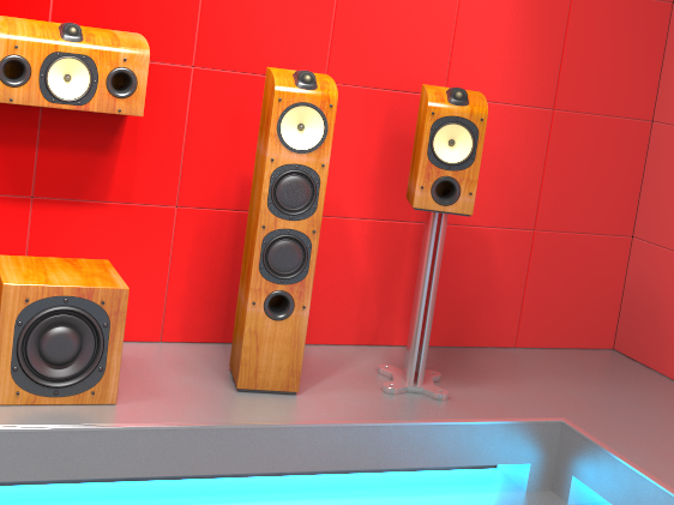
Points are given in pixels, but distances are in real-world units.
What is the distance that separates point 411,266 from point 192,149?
1.01 metres

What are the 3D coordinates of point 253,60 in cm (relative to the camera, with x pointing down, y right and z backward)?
(-68, -30, -376)

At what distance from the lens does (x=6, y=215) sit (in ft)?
11.7

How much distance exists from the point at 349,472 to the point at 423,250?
78cm

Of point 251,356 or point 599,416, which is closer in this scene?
point 251,356

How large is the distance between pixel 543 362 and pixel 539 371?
5.3 inches

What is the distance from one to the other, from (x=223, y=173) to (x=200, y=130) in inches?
7.1

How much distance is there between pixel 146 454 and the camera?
3099 mm

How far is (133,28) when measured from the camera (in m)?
3.57

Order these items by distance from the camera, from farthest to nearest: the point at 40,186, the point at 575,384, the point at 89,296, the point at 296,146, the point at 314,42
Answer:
the point at 575,384 → the point at 314,42 → the point at 40,186 → the point at 296,146 → the point at 89,296

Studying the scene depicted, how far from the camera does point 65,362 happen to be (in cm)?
313

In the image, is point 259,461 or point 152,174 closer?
point 259,461

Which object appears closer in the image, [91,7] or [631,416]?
[91,7]

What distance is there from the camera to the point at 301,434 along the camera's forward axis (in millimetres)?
3274

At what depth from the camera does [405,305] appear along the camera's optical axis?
422 cm

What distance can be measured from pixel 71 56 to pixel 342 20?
104cm

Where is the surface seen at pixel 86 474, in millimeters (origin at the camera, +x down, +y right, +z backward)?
(622, -704, -3045)

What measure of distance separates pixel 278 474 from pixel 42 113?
4.67ft

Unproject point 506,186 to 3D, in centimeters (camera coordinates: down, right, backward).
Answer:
(-27, 68, -427)

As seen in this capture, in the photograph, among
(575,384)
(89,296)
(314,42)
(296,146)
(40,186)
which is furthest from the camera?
(575,384)

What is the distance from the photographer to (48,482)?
10.6 feet

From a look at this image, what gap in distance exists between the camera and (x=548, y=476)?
3.67 meters

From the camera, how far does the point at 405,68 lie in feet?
13.1
